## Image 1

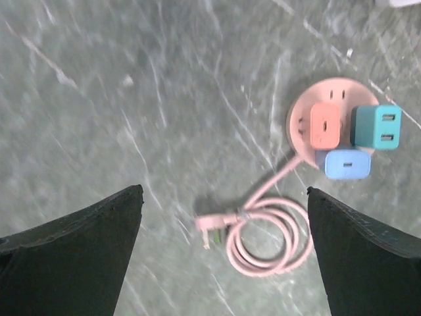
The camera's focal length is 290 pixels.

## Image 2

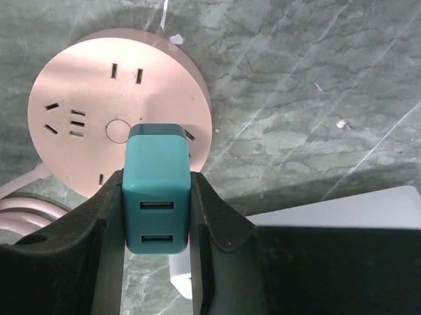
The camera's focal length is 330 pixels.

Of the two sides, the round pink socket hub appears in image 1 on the right.
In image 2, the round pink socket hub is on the left.
